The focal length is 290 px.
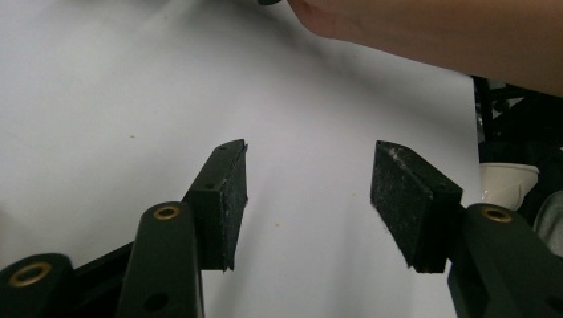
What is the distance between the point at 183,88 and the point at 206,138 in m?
0.042

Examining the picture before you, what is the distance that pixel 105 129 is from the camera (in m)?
0.163

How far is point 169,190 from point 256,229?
2.07 inches

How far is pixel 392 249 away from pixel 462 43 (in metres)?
0.137

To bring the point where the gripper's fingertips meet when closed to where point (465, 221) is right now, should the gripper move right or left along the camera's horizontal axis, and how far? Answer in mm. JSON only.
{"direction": "right", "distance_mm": 35}

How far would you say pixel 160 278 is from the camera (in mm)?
51

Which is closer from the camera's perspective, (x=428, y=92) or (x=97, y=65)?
(x=97, y=65)

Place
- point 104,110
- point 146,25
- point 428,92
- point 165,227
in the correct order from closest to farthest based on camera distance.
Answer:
point 165,227 < point 104,110 < point 146,25 < point 428,92

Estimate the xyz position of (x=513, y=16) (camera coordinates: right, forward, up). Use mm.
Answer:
(131, 162, 81)

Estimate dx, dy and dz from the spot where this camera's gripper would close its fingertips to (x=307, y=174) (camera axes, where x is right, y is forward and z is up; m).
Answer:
(0.007, 0.074, -0.008)

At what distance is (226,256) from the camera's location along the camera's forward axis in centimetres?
7.8

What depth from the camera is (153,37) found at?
8.09 inches

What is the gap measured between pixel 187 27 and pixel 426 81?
0.702ft

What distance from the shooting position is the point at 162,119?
17.6 centimetres

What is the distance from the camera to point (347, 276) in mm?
160

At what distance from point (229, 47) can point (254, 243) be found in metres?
0.149

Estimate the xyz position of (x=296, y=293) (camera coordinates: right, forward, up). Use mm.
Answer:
(8, 149, -70)

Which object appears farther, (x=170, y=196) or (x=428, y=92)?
(x=428, y=92)

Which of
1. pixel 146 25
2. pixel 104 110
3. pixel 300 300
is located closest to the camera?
pixel 300 300

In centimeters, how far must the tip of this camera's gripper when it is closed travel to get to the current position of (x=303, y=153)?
8.1

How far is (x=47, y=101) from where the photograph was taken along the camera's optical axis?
6.37 inches

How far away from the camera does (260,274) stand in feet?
0.486

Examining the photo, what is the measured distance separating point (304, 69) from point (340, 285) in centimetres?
16.0

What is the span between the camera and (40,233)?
0.430ft

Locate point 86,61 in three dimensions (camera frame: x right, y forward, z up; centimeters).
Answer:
(-12.3, 18.1, 6.2)

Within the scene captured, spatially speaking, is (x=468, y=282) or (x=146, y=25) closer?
(x=468, y=282)

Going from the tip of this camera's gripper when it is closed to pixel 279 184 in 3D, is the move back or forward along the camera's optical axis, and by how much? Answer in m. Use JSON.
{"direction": "forward", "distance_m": 0.065}
